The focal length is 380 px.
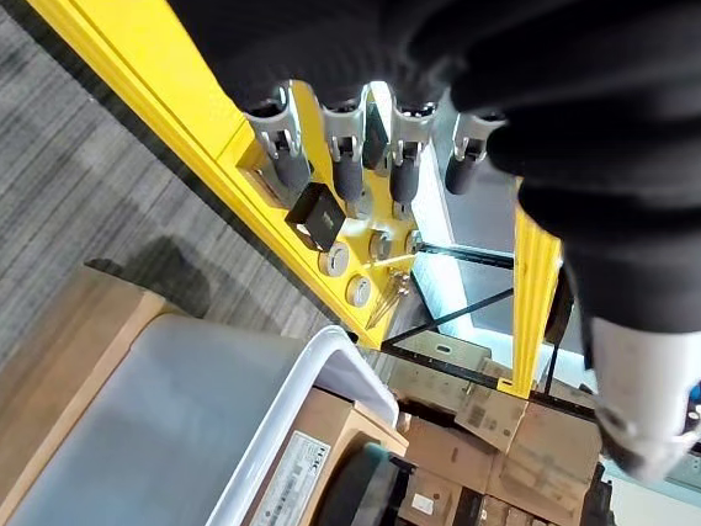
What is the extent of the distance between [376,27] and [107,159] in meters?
0.74

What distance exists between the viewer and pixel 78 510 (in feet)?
1.56

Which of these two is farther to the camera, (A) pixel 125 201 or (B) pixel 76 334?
(A) pixel 125 201

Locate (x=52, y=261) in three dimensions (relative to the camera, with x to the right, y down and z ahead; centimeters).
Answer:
(-46.3, 0.0, 64.0)

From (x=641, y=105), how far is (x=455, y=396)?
6.068 ft

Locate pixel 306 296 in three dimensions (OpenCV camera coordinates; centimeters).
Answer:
(-13.3, 10.5, 119.0)

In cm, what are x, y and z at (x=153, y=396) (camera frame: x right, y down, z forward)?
(-26.6, 18.2, 53.9)

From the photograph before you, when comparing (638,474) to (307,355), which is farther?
(307,355)

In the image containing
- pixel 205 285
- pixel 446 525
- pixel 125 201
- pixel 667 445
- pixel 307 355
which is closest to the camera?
pixel 667 445

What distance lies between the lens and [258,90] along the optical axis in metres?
0.10

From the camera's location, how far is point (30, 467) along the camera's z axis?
0.51m

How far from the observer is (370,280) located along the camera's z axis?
1095mm

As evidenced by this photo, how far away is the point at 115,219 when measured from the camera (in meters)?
0.71

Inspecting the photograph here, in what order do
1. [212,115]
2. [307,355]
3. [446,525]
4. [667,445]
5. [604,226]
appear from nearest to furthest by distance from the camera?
[604,226]
[667,445]
[307,355]
[212,115]
[446,525]

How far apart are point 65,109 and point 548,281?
2.377 feet

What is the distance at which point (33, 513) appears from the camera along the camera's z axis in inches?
19.31

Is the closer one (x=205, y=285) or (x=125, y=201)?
(x=125, y=201)

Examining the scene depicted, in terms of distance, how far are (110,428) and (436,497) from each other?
185.6 cm

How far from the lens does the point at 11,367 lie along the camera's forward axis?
1.994 ft

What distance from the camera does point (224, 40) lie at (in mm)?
79

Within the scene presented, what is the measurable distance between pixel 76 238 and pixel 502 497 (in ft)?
6.74

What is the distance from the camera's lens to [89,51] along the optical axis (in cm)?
46.8
